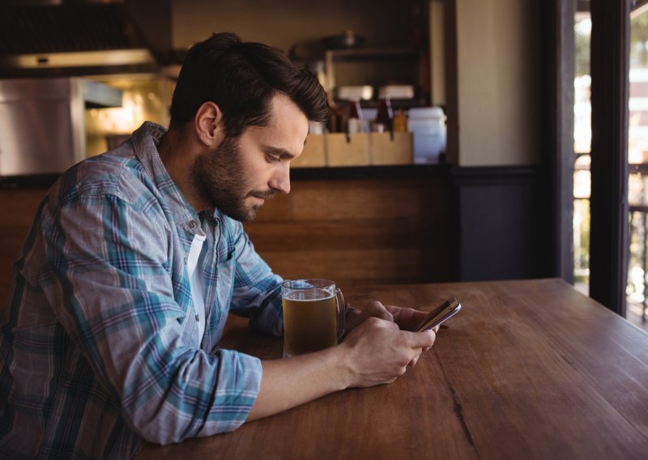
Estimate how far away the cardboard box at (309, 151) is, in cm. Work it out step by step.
Endpoints: (291, 162), (326, 162)
True size ≈ 15.3 cm
Size in the image = 326 − 291 = 35 px
Focal length ≈ 610 px
Distance = focal length × true size ÷ size in the image = 610 × 15.3 ÷ 35 = 266.7 cm
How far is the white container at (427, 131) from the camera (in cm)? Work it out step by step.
Endpoints: (427, 107), (427, 163)
True size ≈ 29.4 cm
Size in the image = 163 − 107 = 56 px
Distance = focal length × true size ÷ size in the image = 610 × 29.4 ÷ 56 = 320.2 cm
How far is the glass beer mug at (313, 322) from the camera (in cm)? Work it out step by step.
Endpoints: (312, 278), (312, 352)
True size ≈ 12.8 cm
Size in the image = 352 − 278 = 74 px
Distance = focal length × true size ÷ size in the image = 610 × 12.8 ÷ 74 = 105.5 cm
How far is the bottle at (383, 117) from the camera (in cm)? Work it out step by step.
Endpoints: (389, 100), (382, 129)
True size ≈ 14.0 cm
Size in the image = √((389 − 382)² + (129 − 100)²) = 30 px
Distance = focal length × true size ÷ size in the image = 610 × 14.0 ÷ 30 = 284.7 cm
